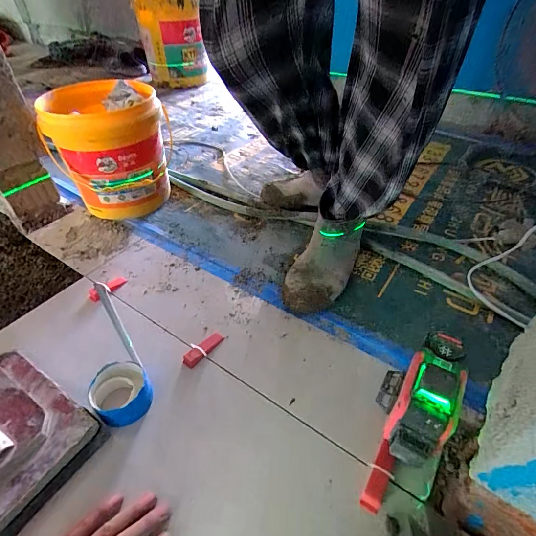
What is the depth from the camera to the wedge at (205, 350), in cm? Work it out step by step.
Edge pixels: (184, 365), (218, 333)
True size parallel to the image plane ≈ 7.4 cm
Size in the image = √((218 − 184)² + (365 − 333)²) = 47 px
Focal length ≈ 340 px
Distance = focal length × true size ÷ size in the image = 340 × 7.4 ÷ 47 = 53.5 cm
